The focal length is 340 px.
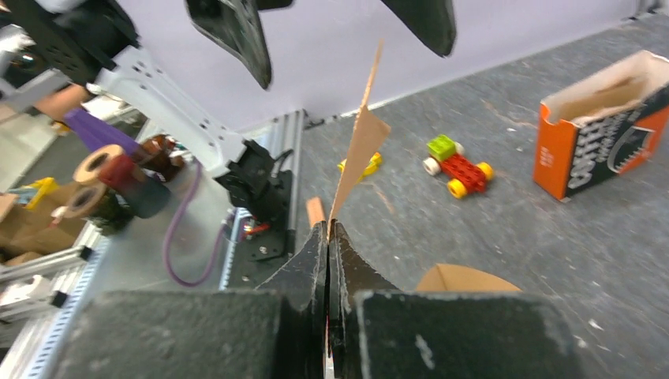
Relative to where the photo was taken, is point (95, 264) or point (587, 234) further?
point (95, 264)

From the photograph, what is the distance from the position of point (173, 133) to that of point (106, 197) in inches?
15.40

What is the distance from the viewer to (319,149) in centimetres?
70.7

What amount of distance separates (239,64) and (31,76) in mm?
406

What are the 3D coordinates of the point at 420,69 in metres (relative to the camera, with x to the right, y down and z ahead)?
(0.197, -0.272, 0.760)

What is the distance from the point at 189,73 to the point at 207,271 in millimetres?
445

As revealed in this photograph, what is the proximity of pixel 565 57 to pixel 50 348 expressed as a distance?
1.079 metres

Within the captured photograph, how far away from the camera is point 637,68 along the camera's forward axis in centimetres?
39.0

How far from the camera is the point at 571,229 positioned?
41.7 centimetres

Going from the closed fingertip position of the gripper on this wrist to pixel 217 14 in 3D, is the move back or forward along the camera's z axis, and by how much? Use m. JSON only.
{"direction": "forward", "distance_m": 0.025}

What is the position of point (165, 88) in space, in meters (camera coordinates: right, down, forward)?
(-0.220, -0.135, 0.445)

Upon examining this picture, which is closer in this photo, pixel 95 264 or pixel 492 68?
pixel 492 68

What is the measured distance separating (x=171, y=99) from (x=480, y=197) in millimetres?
448

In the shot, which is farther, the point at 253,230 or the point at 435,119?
the point at 435,119

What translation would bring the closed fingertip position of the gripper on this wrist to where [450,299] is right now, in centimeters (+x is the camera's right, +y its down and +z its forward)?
(1.3, -0.6, -11.6)

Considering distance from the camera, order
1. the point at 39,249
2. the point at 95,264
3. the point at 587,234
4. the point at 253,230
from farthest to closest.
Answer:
the point at 39,249 → the point at 95,264 → the point at 253,230 → the point at 587,234

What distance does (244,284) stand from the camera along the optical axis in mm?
544

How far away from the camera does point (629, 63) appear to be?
15.30 inches

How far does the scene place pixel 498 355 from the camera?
0.030m

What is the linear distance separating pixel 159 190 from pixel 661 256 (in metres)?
0.862

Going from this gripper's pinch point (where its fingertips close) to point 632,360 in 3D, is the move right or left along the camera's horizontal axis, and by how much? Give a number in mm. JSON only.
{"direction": "right", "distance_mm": 284}

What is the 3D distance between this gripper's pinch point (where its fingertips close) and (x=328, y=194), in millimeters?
462

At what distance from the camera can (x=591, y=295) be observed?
365 mm

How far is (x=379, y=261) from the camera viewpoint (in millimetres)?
487

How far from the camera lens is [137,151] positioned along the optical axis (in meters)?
0.802

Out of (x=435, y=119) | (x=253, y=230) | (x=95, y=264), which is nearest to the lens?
(x=253, y=230)

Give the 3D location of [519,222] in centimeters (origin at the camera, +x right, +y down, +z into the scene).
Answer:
(24.6, 4.2, 44.8)
